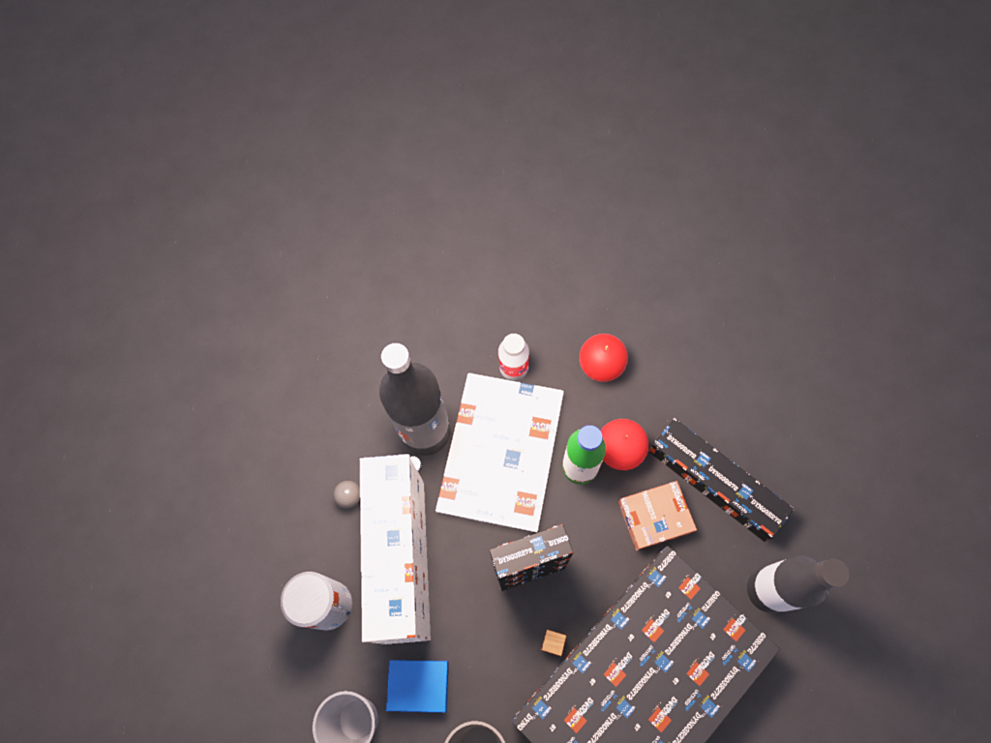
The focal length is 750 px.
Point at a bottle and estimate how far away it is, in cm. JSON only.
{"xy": [795, 583], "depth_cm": 87.8}
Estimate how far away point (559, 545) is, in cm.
88.8
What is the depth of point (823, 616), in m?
1.017
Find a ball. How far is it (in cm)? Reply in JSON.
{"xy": [346, 494], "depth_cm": 105.6}
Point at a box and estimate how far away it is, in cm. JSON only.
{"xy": [651, 666], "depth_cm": 94.6}
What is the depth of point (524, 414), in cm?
111.9
